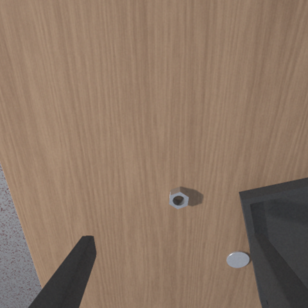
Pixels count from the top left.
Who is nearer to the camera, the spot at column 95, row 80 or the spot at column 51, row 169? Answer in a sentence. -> The nearer one is the spot at column 95, row 80.
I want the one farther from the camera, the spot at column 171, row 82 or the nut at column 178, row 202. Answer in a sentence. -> The nut at column 178, row 202 sits farther back.
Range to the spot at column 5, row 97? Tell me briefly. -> Somewhere near 195mm.
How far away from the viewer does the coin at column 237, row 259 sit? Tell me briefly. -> Close to 250mm.
